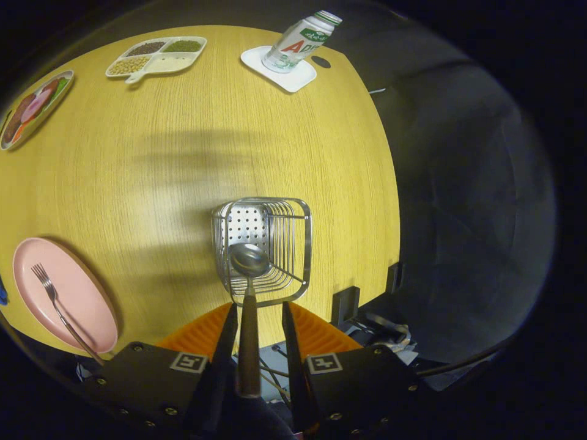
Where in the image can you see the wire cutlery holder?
[263,247]

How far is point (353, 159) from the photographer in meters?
0.36

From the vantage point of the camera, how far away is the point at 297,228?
0.29m

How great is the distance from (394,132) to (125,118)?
773 mm

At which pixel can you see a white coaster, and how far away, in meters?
[294,80], 0.287 meters

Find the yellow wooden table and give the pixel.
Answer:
[188, 153]

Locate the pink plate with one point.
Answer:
(80, 294)

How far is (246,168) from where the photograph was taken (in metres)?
0.25

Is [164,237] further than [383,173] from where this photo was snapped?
No

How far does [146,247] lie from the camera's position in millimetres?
188

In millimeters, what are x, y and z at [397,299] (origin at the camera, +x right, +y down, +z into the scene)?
(531, 436, 832)

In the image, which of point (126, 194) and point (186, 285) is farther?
point (186, 285)

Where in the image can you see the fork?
[56, 302]

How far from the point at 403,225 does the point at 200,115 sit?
30.73 inches

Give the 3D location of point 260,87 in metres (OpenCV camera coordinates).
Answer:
(-0.045, -0.259, 0.264)

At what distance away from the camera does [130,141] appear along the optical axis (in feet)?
0.57

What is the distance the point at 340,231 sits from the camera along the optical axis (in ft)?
1.12

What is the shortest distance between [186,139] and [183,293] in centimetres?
22.9

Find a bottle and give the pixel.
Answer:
(301,40)

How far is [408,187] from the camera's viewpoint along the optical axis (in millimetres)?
655

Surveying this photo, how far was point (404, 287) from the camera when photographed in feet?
2.58

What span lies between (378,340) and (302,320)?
104.8cm

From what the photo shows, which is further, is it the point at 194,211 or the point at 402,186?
the point at 402,186
